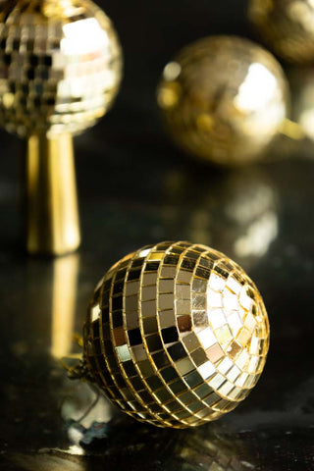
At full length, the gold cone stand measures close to 5.1 centimetres.
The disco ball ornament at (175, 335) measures 6.0 centimetres across.
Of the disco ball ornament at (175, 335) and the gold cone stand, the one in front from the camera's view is the disco ball ornament.
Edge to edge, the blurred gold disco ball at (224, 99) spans 5.9 centimetres.
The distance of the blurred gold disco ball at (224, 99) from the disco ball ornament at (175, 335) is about 18.9 centimetres.
